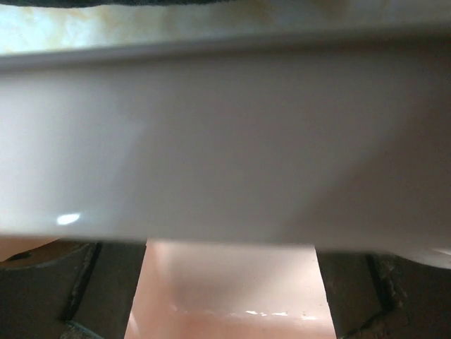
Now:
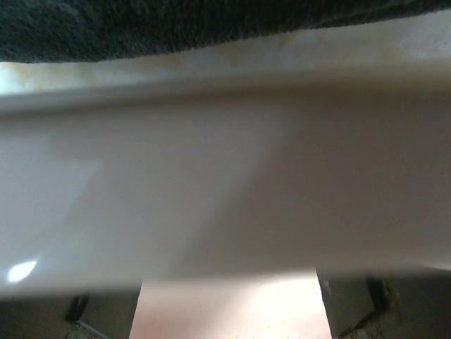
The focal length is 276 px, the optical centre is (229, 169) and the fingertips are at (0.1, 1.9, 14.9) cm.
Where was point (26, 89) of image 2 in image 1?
[111, 41]
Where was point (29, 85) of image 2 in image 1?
[114, 36]
